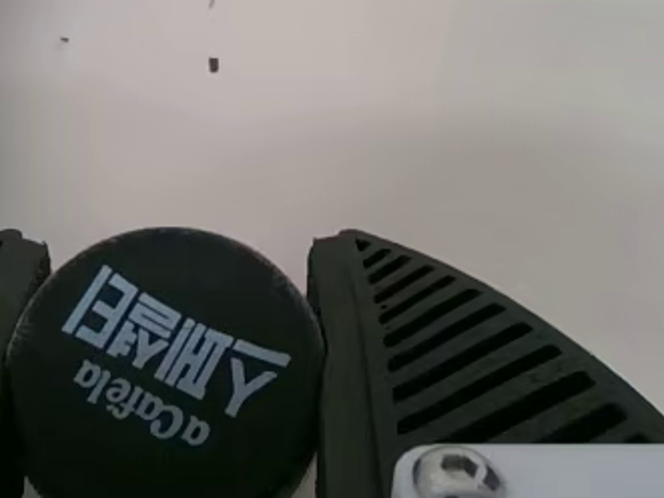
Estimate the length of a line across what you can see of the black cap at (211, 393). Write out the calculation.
Physical span ~ 3.6 cm
Opposite edges: (15, 393), (317, 393)
Apparent span = 317 - 15 = 302 px
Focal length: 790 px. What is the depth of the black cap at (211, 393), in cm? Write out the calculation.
Distance = focal length * physical span / apparent span = 790 * 3.6 / 302 = 9.4 cm
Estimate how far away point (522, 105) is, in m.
0.309
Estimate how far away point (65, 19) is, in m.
0.308
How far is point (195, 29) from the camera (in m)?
0.310
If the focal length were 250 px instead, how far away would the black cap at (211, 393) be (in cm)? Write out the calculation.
Distance = focal length * physical span / apparent span = 250 * 3.6 / 302 = 3.0 cm
